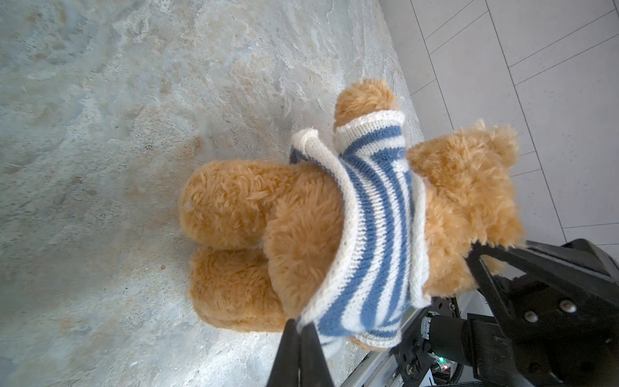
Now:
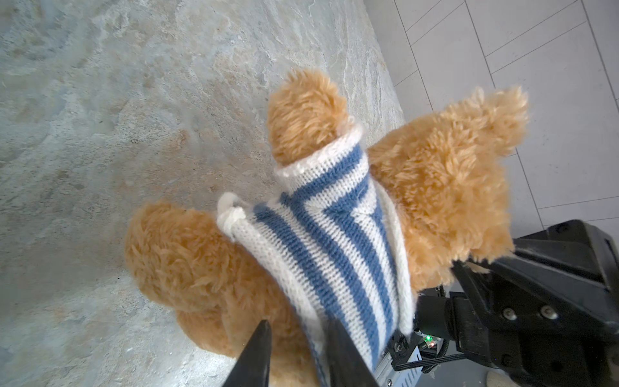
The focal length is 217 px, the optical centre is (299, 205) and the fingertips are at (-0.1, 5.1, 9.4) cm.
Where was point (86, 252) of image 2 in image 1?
[95, 260]
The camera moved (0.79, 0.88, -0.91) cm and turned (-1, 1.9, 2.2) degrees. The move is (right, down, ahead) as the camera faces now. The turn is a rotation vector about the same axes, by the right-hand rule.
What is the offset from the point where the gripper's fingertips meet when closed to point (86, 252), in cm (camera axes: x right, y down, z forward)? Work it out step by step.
Match in image 1: (95, 260)
Lens distortion: small
Without the rotation = (95, 260) rotated by (1, -1.9, -2.2) degrees = (84, 266)
Shift in y = 266 - 252 = 14 px
Pixels from centre = 266 - 205 = 61 px
Depth = (focal length · move down - pixels from centre · move ahead) / shift = (217 · 0.88 - 61 · (-0.91)) / 14 = (190.96 - (-55.51)) / 14 = 246.47 / 14 = 17.6 cm
Right of the camera ≈ -17.4 cm
Down from the camera ≈ 3.5 cm
From the fingertips = (right, down, depth) - fingertips = (-17.4, 3.5, 17.6) - (-0.1, 5.1, 9.4) = (-17.3, -1.6, 8.2) cm
Between the fingers? no
